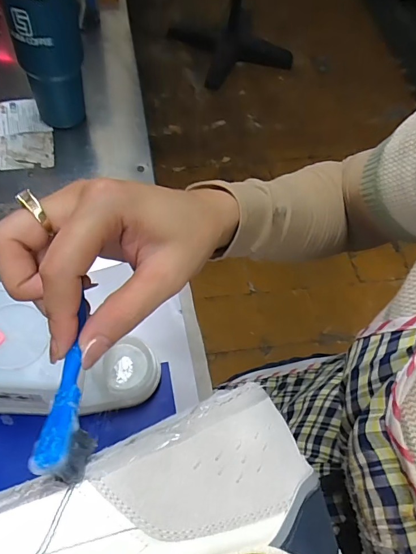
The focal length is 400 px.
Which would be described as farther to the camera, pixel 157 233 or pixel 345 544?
pixel 345 544

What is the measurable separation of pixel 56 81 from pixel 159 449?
1.927 feet

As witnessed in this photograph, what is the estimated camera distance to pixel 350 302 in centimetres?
148.5

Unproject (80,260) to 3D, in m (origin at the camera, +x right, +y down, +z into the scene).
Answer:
(-0.058, -0.006, 0.179)

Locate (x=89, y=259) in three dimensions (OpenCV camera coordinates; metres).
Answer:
(-0.055, -0.006, 0.182)

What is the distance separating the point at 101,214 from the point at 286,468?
5.40 inches

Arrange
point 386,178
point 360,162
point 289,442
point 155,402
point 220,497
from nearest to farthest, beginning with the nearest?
1. point 220,497
2. point 289,442
3. point 386,178
4. point 360,162
5. point 155,402

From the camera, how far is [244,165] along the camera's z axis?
1.73 m

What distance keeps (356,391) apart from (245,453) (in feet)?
0.39

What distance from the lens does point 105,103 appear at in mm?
729

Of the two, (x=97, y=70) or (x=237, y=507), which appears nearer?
(x=237, y=507)

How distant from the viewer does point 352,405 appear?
248 mm

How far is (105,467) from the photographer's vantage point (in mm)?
146

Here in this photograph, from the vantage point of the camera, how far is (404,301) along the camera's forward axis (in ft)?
0.78

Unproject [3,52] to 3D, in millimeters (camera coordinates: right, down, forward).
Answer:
(-407, -432, 831)

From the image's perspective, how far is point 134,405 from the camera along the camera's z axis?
42.2cm

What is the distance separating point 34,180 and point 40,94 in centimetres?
12.8

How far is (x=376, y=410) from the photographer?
214 millimetres

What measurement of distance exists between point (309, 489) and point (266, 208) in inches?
7.13

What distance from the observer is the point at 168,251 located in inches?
7.94

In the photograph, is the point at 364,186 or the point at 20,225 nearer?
the point at 20,225

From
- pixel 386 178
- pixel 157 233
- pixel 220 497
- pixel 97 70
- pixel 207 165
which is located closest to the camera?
pixel 220 497

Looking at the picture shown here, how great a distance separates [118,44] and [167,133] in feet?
3.40
